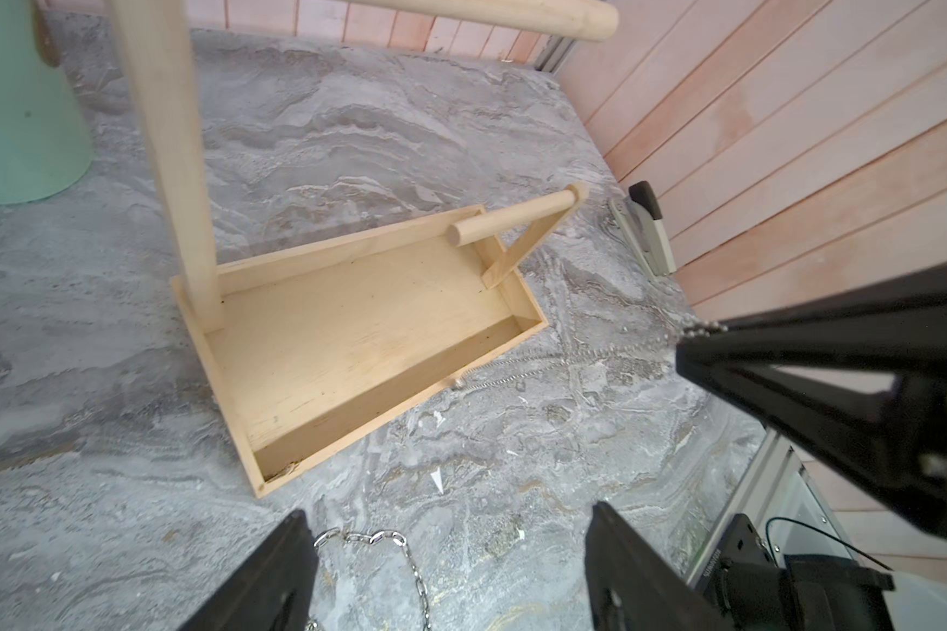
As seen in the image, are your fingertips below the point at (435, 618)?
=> no
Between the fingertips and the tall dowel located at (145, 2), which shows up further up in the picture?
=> the tall dowel located at (145, 2)
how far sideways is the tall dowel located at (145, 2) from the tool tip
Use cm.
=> 7.7 cm to the left
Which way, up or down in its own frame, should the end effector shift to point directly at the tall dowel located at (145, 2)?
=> up
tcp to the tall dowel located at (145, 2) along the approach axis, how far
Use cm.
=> 5.4 cm
